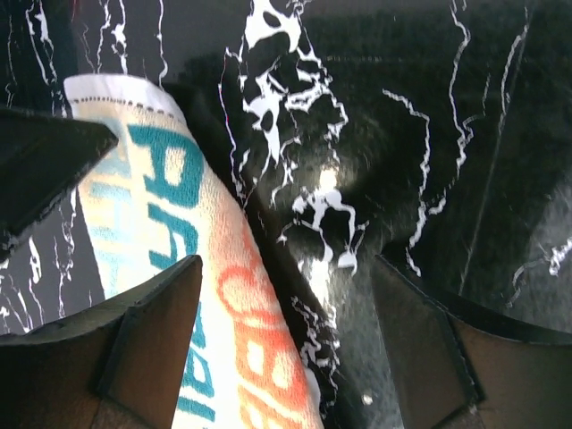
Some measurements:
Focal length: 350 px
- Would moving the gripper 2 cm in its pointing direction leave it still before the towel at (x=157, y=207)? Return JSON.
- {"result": true}
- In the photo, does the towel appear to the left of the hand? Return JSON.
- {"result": true}
